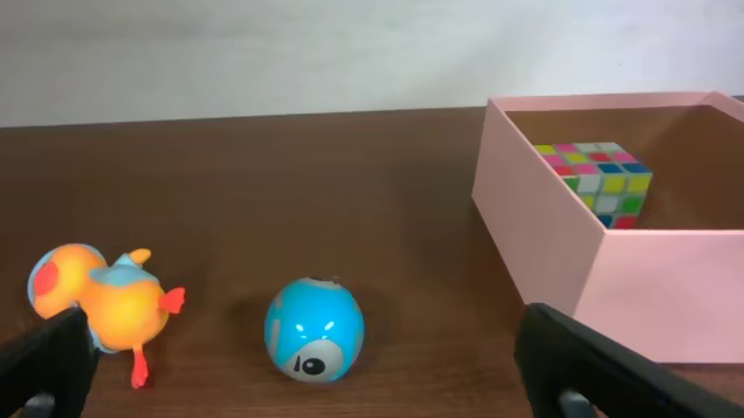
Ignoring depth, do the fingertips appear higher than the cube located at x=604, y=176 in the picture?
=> No.
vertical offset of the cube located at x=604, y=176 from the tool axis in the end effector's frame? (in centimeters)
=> Down by 8.2cm.
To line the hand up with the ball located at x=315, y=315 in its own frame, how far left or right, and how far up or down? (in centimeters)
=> Right by 0.4cm, then down by 10.6cm.
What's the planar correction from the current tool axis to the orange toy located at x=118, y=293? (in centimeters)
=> Left by 11.8cm, then down by 11.5cm.
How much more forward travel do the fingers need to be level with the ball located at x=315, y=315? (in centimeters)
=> 11.4cm.
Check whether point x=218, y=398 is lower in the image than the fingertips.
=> Yes.
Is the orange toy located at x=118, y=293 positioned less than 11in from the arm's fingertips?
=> Yes.
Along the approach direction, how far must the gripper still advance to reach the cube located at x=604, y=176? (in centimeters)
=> 23.8cm.
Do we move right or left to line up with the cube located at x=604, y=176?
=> Right.
